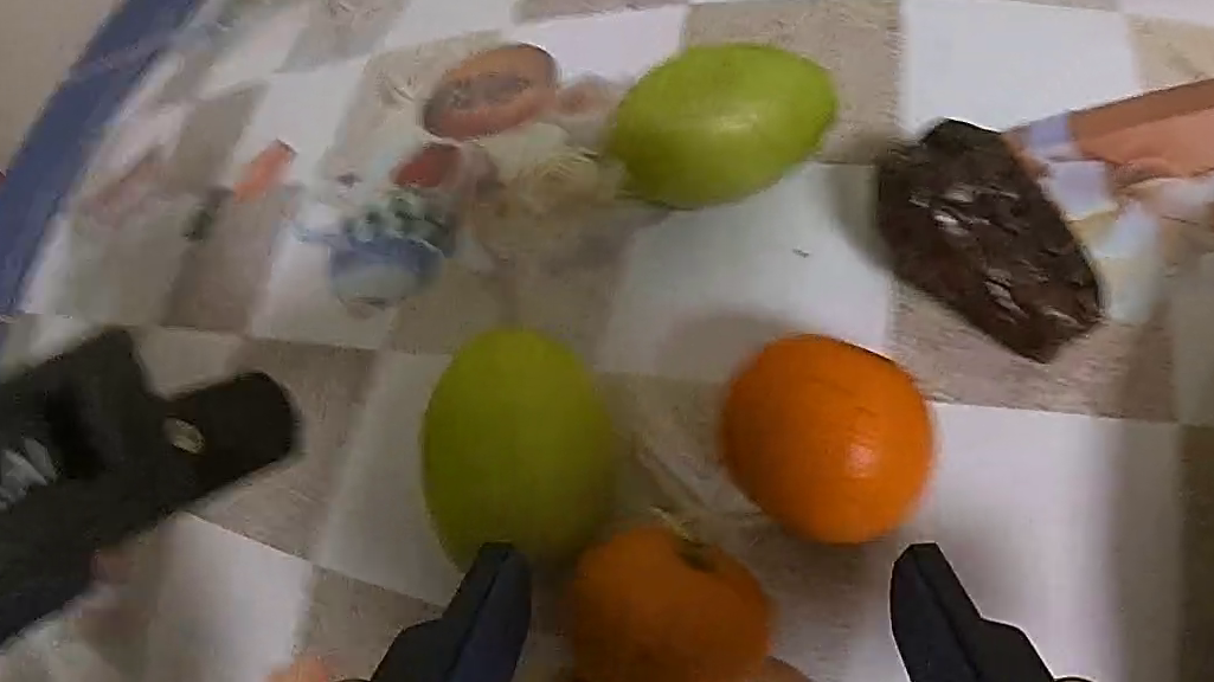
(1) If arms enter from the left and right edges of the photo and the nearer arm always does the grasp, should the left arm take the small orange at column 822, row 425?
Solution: no
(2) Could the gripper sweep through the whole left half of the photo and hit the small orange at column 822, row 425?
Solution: no
